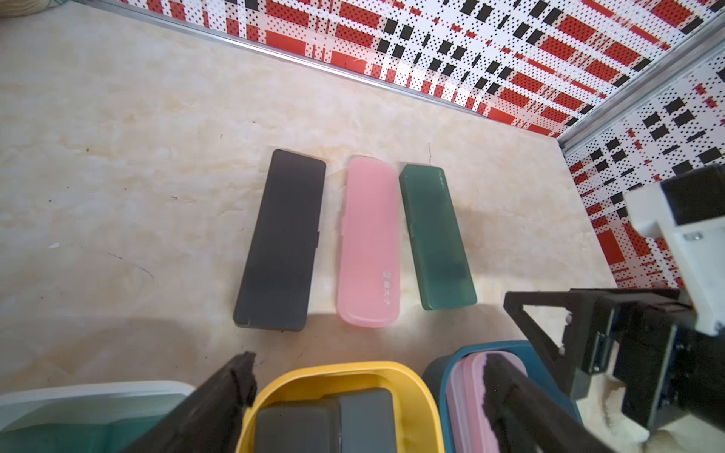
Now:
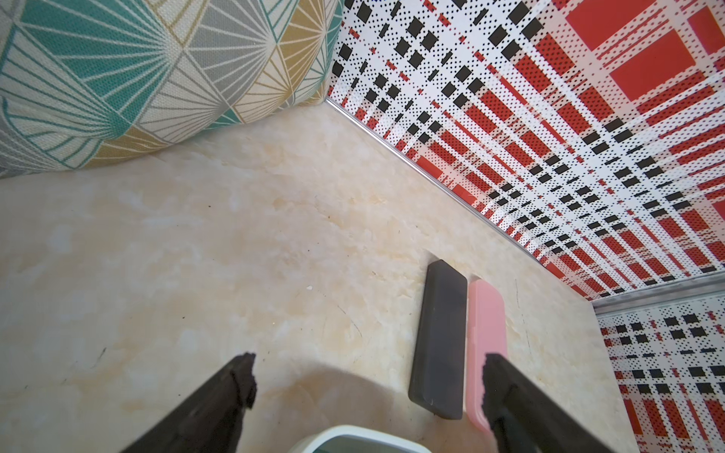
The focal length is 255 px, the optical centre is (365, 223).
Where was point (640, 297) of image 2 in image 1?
[612, 106]
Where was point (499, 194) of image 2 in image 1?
[388, 42]
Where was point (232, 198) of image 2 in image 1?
out of view
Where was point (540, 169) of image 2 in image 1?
out of view
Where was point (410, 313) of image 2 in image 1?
[239, 228]
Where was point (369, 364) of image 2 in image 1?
[168, 306]
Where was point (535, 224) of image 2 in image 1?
[452, 65]
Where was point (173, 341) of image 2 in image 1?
out of view
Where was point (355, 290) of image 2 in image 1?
[140, 226]
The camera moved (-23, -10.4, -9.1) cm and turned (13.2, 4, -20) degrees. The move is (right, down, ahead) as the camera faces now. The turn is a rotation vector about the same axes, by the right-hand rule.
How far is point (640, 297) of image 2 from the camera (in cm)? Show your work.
In image 1: (612, 106)
Lens distortion: small
Corrected for the turn = (612, 106) rotated by (-13.2, -4, 20) degrees = (584, 252)
Parallax in x = 584 - 640 = -56 px
Pixels from centre = 584 - 365 = 219 px
Depth = (focal length * move right - pixels from centre * move ahead) / parallax = (255 * (-23) - 219 * (-9.1)) / (-56) = (-5865 - (-1992.9)) / (-56) = -3872.1 / (-56) = 69.1 cm
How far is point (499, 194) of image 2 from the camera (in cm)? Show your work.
In image 1: (388, 42)
Lens distortion: small, but non-square pixels can throw off triangulation
Depth by eye: about 61.0 cm
